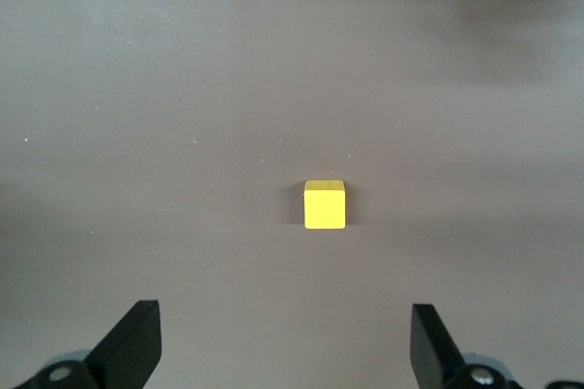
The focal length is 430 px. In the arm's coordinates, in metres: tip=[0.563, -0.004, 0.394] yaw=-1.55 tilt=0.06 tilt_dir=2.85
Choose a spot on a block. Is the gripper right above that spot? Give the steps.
Block: at (324, 206)
Going straight down, the gripper lands at: (312, 151)
Offset right in the image ≈ 0.014 m
Offset up in the image ≈ -0.060 m
Image right, in the arm's axes = (cos(yaw), sin(yaw)) = (cos(-1.55), sin(-1.55)) = (0.021, -1.000)
Image up, in the arm's axes = (-sin(yaw), cos(yaw)) = (1.000, 0.021)
Move = offset right · image right + offset up · image up = 0.014 · (0.021, -1.000) + (-0.060) · (1.000, 0.021) = (-0.060, -0.015) m
Goal = tip + move = (0.563, -0.004) + (-0.060, -0.015) = (0.503, -0.019) m
Distance to move = √((-0.060)² + (-0.015)²) = 0.062 m
Lined up (within 0.02 m)? 0.062 ≥ 0.02, so no
